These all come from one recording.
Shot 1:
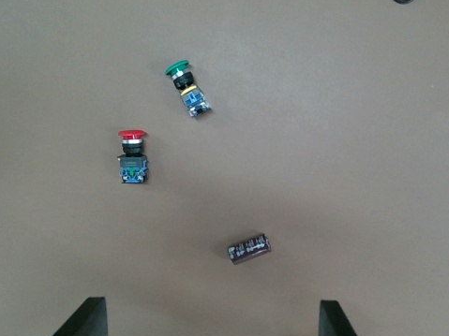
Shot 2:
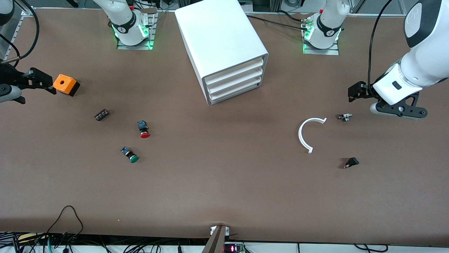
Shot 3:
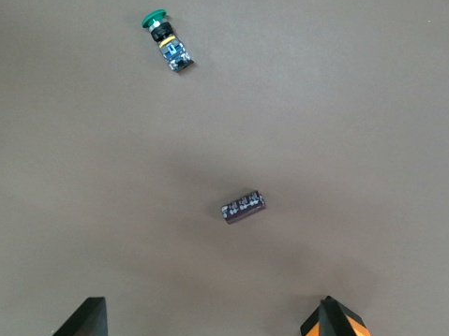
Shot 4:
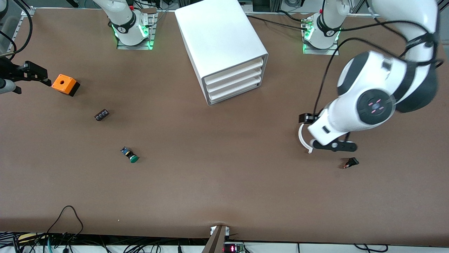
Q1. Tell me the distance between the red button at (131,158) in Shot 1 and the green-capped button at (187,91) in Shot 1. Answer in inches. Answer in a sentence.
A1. They're about 5.1 inches apart.

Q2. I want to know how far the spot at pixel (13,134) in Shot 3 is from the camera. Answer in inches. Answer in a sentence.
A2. It's roughly 22.4 inches from the lens.

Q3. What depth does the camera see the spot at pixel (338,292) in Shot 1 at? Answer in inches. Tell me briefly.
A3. Close to 22.6 inches.

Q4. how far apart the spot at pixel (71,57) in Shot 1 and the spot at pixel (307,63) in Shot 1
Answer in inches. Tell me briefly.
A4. Approximately 14.0 inches.

